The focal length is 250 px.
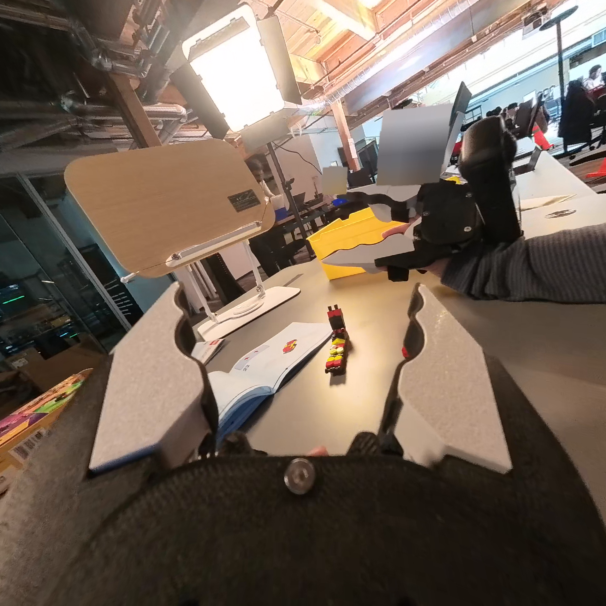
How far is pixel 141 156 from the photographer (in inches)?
19.13

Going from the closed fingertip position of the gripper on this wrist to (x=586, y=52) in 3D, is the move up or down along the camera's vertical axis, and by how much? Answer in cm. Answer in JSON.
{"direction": "up", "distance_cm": 412.0}

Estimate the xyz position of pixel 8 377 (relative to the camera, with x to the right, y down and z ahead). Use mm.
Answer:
(-2230, 564, 1929)

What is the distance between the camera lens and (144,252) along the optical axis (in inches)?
17.65

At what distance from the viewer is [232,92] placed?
796 mm

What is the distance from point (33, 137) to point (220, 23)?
3.414 metres

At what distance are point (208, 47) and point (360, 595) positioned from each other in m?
0.977

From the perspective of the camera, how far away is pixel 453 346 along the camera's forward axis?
87 mm

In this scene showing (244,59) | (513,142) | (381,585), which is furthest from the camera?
(244,59)

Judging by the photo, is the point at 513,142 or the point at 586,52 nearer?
the point at 513,142

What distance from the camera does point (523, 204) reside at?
22.19 inches

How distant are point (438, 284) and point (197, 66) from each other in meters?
0.867

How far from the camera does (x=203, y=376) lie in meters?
0.075

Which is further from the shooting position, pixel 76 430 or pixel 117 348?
pixel 117 348

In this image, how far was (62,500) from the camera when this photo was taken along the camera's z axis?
0.050 metres

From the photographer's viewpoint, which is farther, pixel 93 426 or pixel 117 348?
pixel 117 348

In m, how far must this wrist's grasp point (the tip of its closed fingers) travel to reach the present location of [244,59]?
0.895

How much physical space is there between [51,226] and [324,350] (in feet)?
13.993

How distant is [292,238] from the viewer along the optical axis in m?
3.700

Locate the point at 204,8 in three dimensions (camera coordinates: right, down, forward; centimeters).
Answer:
(-82.2, -247.0, 213.3)

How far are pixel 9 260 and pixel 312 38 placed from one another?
6.181 metres

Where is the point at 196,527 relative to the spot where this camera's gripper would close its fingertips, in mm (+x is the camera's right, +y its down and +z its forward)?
(-18, 54, -109)

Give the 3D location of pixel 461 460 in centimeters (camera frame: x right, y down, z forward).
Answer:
(3.6, 3.5, 5.7)

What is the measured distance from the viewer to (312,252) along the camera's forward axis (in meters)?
1.090

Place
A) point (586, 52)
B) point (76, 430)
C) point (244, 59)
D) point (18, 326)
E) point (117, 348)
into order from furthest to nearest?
point (586, 52) → point (18, 326) → point (244, 59) → point (117, 348) → point (76, 430)

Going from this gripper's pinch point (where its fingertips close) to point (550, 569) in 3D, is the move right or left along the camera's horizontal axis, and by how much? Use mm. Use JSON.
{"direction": "right", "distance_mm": 41}

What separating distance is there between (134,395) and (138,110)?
3593 millimetres
